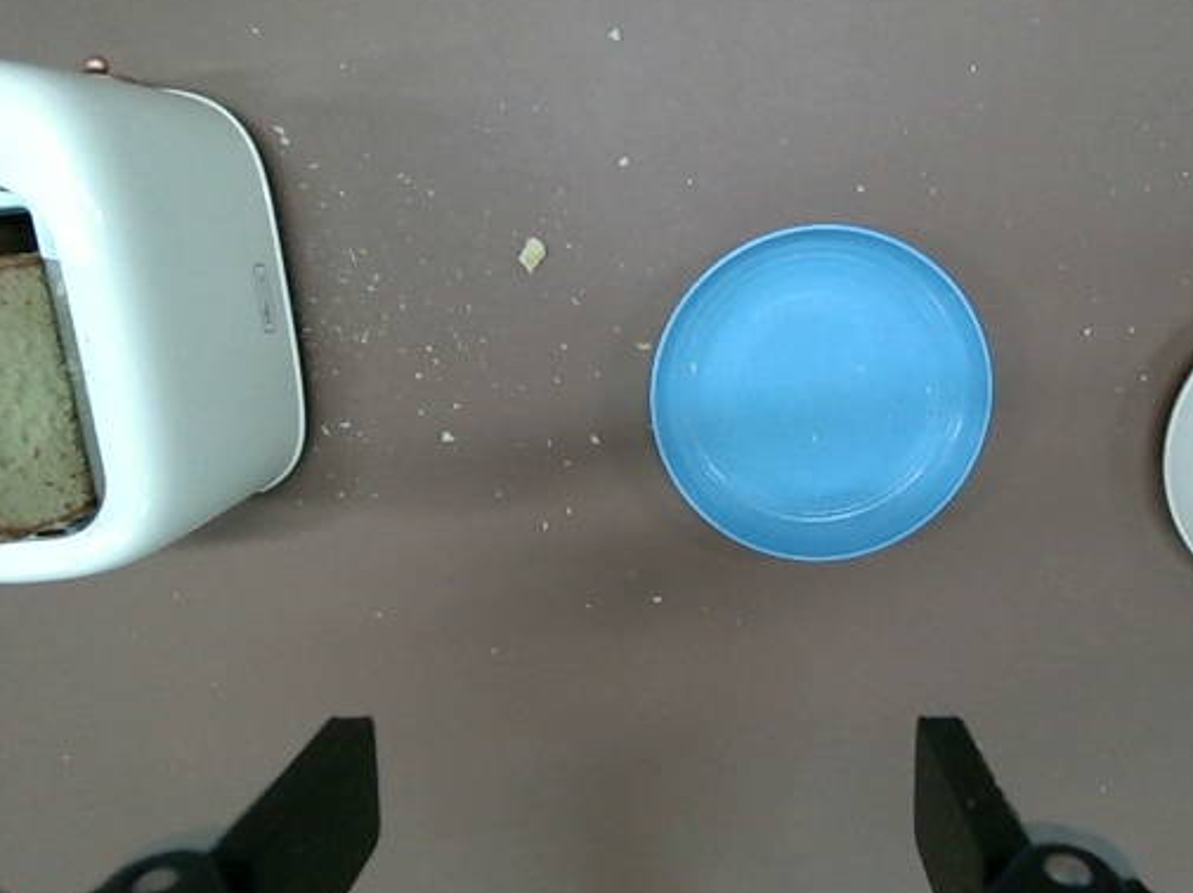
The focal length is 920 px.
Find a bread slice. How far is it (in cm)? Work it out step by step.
Pixel: (20, 480)
Edges: (20, 256), (20, 537)
Span in pixels = 537 − 256 = 281 px
Actual span ≈ 11.8 cm
Depth = focal length × actual span / span in pixels = 920 × 11.8 / 281 = 38.6 cm
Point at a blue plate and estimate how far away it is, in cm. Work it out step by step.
Pixel: (823, 369)
Edges: (653, 392), (991, 392)
Span in pixels = 991 − 653 = 338 px
Actual span ≈ 19.8 cm
Depth = focal length × actual span / span in pixels = 920 × 19.8 / 338 = 53.9 cm
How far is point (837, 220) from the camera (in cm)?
53.6
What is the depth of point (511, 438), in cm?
55.7
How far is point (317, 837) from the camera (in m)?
0.13
